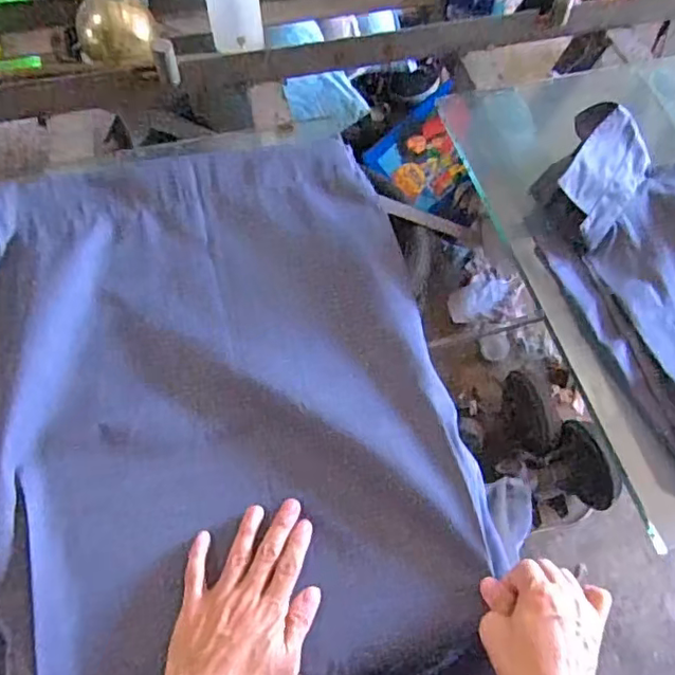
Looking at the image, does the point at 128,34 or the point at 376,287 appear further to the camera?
the point at 128,34

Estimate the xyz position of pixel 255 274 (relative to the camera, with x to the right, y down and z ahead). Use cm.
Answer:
(-8.7, -6.9, 68.9)

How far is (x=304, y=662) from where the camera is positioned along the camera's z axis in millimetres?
516

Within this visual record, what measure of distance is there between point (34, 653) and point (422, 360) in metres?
0.409

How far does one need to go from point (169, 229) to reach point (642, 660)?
129.7cm

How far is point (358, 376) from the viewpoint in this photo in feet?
2.018

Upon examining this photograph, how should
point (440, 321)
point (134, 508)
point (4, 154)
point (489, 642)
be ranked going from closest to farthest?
1. point (489, 642)
2. point (134, 508)
3. point (4, 154)
4. point (440, 321)

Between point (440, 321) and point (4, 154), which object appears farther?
point (440, 321)

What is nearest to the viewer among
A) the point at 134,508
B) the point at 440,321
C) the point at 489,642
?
the point at 489,642

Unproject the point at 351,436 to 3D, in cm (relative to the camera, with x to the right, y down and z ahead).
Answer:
(1.5, 9.3, 58.4)

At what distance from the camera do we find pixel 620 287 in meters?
0.654

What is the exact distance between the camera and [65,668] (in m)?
0.513

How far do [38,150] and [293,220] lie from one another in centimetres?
34.7

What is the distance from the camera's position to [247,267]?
0.696 metres

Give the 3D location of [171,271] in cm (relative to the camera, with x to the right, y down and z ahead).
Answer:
(-17.8, -7.2, 69.7)

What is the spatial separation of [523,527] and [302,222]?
443mm

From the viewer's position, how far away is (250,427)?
23.95 inches

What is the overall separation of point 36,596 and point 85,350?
0.227 meters

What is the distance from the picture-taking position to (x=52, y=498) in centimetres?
57.4

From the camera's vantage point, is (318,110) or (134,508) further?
(318,110)

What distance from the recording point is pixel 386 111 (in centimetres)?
145.3

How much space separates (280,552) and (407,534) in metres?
0.111

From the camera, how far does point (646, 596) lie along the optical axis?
1.321 meters
